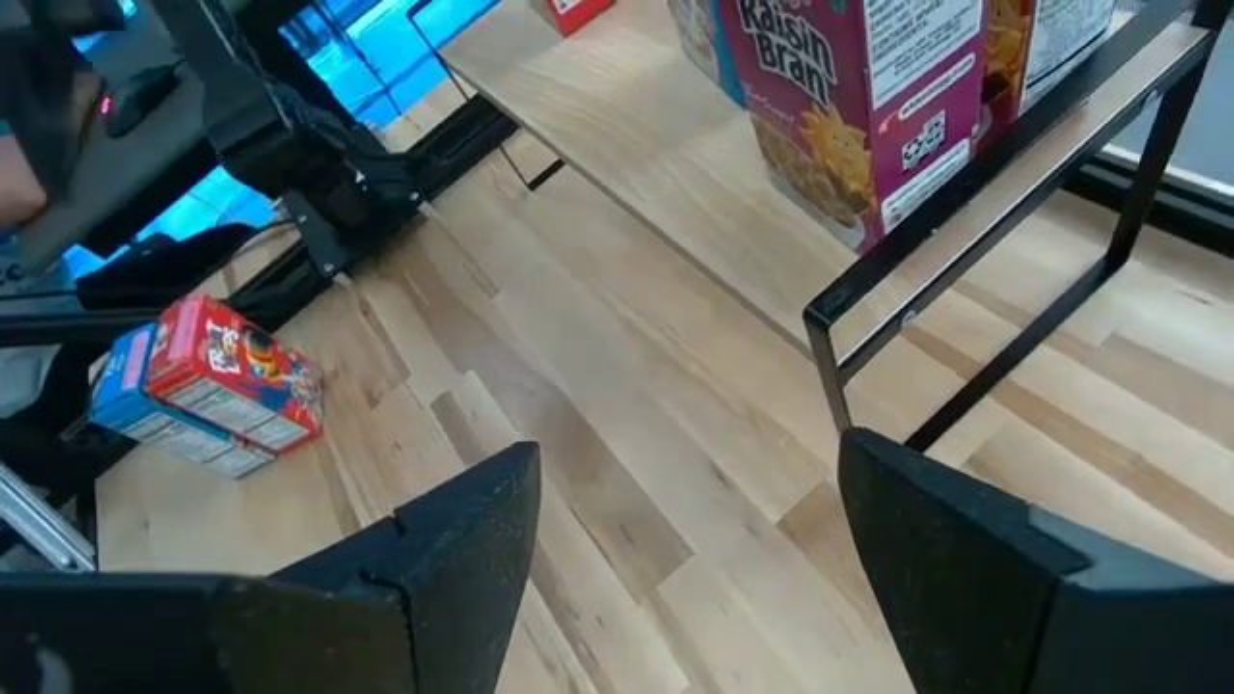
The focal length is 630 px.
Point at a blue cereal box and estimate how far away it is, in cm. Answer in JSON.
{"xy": [126, 411], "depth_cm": 43.8}
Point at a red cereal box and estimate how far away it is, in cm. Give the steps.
Pixel: (224, 374)
Endpoints: (218, 425), (260, 330)
Span in the image = sqrt((260 - 218)^2 + (425 - 330)^2) = 104 px
Real span: about 8.0 cm
Depth = focal length * real span / span in the image = 630 * 8.0 / 104 = 48.5 cm
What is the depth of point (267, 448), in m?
0.508
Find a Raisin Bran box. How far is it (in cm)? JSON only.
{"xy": [858, 68], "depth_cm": 15.9}
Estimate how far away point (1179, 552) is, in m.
0.275
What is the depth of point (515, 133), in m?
0.643
